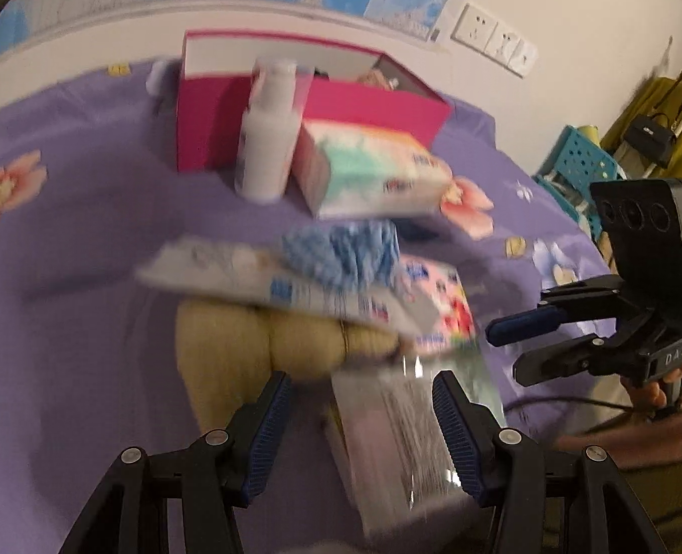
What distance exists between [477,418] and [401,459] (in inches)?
2.07

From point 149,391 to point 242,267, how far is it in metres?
0.083

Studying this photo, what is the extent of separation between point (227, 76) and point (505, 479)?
273mm

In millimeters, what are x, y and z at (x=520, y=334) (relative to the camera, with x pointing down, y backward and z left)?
(36, -176, -118)

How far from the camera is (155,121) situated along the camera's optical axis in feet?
0.959

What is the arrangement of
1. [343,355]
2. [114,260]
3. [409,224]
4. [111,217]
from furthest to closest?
[409,224], [111,217], [114,260], [343,355]

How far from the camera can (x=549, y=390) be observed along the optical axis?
202mm

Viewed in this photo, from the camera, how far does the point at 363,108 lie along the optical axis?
0.863 feet

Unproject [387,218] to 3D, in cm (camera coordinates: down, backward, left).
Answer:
(-5.2, -26.8, -4.0)

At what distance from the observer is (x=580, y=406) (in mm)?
197

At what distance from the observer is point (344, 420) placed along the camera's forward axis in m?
0.123

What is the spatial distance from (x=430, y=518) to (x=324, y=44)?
499 millimetres

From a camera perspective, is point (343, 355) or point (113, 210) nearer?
point (343, 355)

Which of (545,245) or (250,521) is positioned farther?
(545,245)

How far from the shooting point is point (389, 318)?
6.21 inches

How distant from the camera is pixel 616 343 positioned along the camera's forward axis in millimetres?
108

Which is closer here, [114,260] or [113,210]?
[114,260]

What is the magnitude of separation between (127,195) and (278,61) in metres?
0.159

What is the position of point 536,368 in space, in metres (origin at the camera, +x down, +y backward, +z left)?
(0.046, -0.130, -0.099)

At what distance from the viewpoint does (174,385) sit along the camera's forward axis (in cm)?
13.7

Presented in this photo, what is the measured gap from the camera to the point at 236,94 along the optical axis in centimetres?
20.4

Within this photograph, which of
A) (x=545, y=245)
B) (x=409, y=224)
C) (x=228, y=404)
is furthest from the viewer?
(x=545, y=245)

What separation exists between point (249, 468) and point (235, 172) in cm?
22.4
